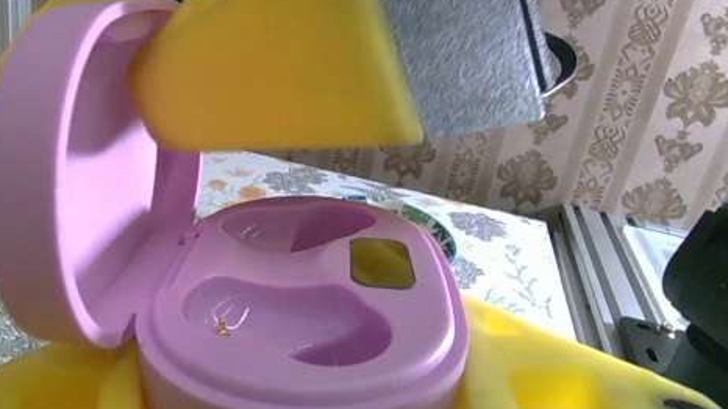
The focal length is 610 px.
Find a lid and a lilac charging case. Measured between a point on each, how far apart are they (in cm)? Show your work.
Lid: at (88, 203), depth: about 8.0 cm
Lilac charging case: at (299, 323), depth: about 7.0 cm
Difference across the image: about 3.0 cm
Depth difference = 8.0 - 7.0 = 1.0 cm
Distance = sqrt(difference across the image^2 + depth difference^2) = sqrt(3.0^2 + 1.0^2) = 3.2 cm
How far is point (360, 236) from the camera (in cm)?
8.8
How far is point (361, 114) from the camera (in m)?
0.084
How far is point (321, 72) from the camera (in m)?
0.082
